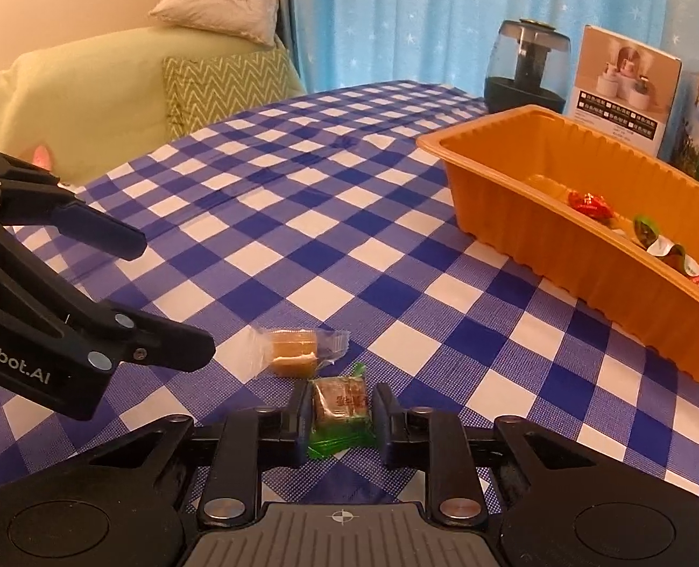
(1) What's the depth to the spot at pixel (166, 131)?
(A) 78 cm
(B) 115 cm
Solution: (B)
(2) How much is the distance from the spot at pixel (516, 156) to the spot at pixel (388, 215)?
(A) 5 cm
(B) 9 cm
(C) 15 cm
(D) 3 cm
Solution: (C)
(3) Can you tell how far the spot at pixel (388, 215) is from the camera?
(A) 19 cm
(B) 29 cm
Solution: (B)
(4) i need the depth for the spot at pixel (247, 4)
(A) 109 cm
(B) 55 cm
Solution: (A)
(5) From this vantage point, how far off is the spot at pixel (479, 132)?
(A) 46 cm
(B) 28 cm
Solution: (B)
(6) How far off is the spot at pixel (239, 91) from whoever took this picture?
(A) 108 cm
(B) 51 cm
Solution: (A)
